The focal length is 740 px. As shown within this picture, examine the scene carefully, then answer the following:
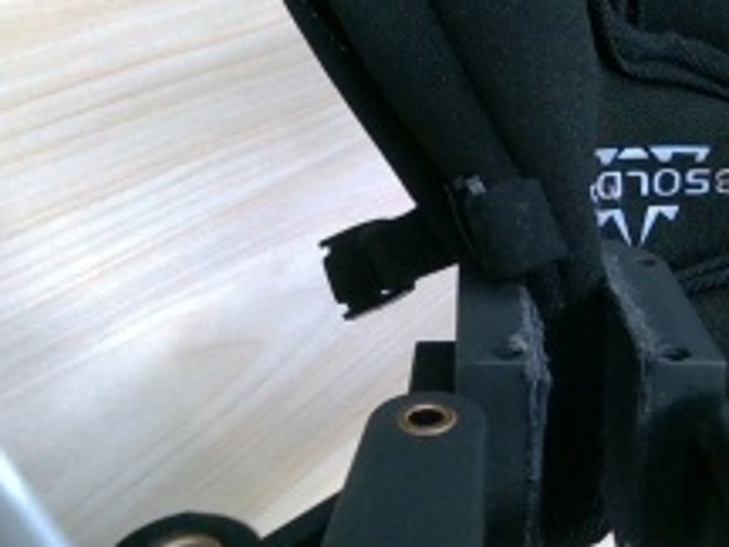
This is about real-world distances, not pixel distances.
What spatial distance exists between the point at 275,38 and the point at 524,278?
0.962 ft

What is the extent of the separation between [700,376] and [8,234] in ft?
0.861

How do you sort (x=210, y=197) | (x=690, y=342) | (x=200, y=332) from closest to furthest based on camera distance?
(x=690, y=342), (x=200, y=332), (x=210, y=197)

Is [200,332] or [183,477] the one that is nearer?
[183,477]

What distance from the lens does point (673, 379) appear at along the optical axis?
0.233 ft

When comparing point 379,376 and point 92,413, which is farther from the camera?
point 379,376

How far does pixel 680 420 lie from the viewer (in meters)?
0.071

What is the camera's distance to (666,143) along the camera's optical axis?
11.3 cm

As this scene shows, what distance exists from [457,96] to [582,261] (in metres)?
0.027

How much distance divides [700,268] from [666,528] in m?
0.052

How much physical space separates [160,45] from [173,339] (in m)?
0.142

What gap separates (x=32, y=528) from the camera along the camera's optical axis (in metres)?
0.234

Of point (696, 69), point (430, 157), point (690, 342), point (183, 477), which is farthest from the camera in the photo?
point (183, 477)

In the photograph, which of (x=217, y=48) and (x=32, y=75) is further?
(x=217, y=48)

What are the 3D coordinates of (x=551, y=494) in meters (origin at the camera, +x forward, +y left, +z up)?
(0.090, -0.024, -0.028)

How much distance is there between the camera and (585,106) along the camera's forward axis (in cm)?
9.8

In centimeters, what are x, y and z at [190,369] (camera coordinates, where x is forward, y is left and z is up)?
(26.7, 5.8, -3.3)

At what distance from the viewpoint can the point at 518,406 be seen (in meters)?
0.076

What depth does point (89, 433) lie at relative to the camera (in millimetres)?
251

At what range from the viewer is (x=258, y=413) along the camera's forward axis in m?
0.264

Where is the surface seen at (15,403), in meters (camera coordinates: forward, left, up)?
(0.252, 0.107, -0.041)

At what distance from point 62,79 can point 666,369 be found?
0.996ft

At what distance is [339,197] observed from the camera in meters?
0.318
